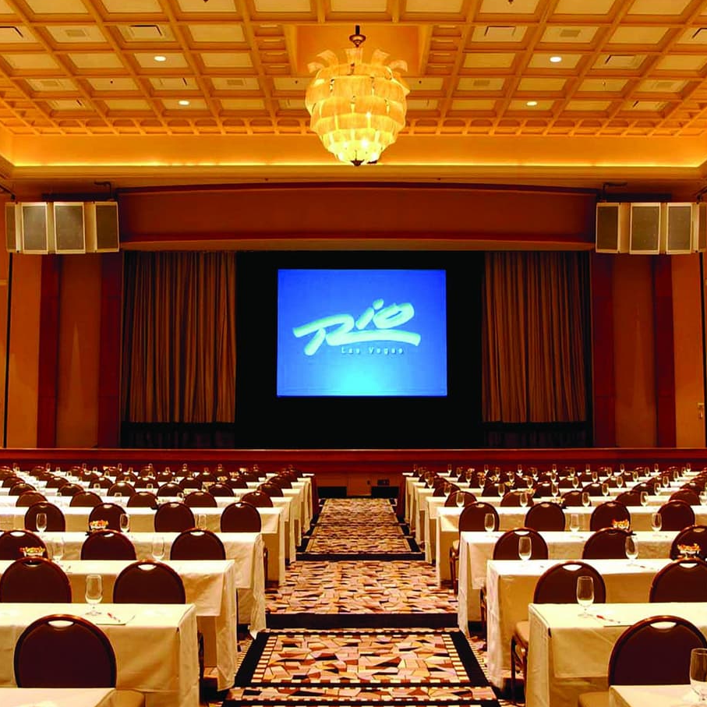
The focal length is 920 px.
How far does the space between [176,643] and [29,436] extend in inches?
564

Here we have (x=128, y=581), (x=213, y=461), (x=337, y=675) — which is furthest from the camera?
(x=213, y=461)

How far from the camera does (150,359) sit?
1889cm

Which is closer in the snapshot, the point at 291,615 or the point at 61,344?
the point at 291,615

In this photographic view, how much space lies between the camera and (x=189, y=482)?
10.1 m

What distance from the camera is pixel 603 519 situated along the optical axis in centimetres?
705

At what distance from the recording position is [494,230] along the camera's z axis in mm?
16873

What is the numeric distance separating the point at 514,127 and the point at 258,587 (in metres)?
11.4

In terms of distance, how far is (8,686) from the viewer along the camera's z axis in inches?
155

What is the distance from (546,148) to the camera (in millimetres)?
16254

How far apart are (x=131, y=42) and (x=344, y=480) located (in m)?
8.01

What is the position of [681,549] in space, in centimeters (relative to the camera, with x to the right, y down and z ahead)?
(185, 110, 516)

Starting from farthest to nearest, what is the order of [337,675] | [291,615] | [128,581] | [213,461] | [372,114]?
1. [213,461]
2. [372,114]
3. [291,615]
4. [337,675]
5. [128,581]

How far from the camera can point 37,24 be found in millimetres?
11489

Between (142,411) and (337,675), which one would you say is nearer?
(337,675)

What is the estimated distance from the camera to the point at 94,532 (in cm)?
571

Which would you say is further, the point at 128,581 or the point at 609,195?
the point at 609,195

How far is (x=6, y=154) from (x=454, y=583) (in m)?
12.2

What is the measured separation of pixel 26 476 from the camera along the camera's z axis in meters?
12.8

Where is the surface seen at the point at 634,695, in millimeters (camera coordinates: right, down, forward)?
(867, 1057, 2841)

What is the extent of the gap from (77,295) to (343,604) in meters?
12.1

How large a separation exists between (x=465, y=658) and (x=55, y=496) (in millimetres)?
5194

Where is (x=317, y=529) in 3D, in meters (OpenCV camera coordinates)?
(-0.47, 2.34, 12.19)
